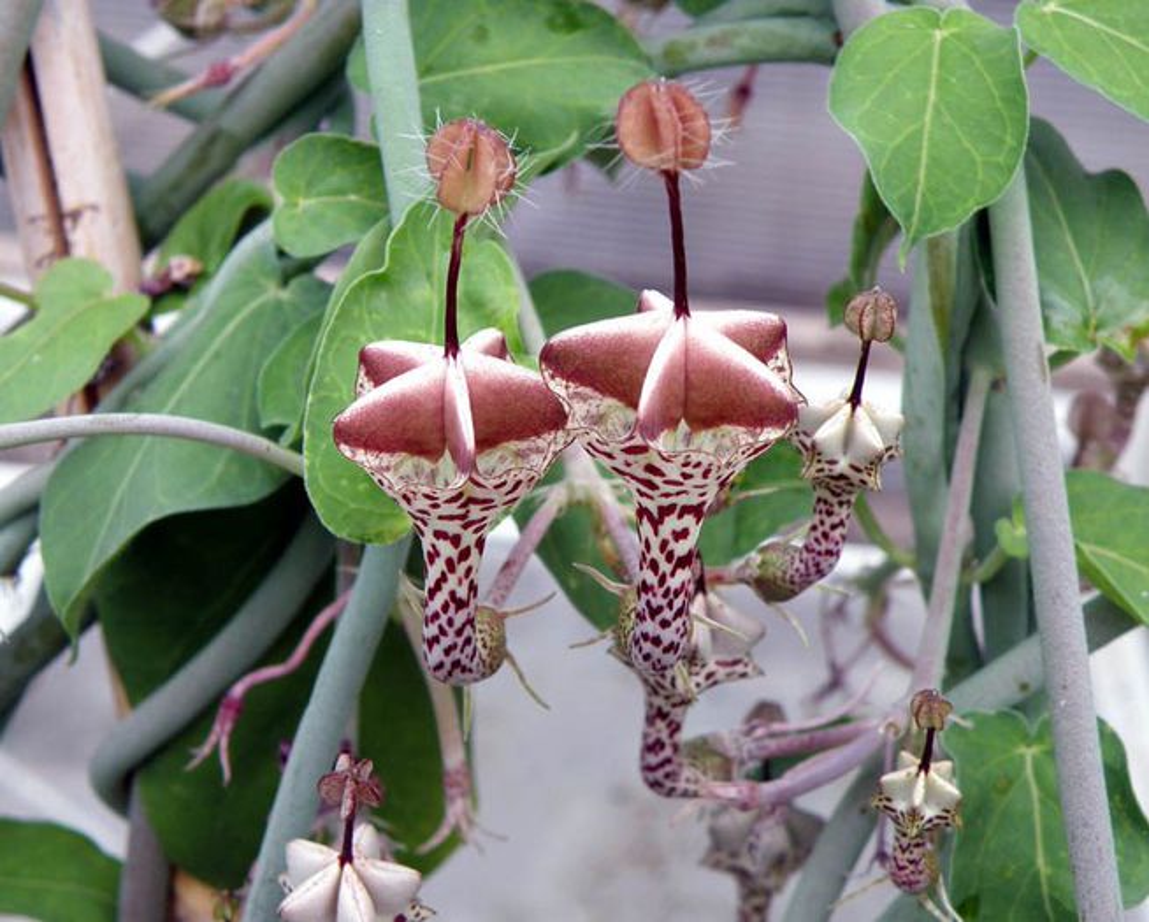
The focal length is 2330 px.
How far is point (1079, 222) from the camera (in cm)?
28.6
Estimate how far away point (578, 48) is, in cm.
29.3
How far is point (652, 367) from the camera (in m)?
0.198
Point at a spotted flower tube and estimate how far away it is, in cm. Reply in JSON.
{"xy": [672, 388], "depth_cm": 19.8}
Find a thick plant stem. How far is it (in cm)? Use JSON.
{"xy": [1053, 561], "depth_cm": 23.8}
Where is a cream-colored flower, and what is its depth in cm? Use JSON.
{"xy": [847, 441], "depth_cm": 23.3}
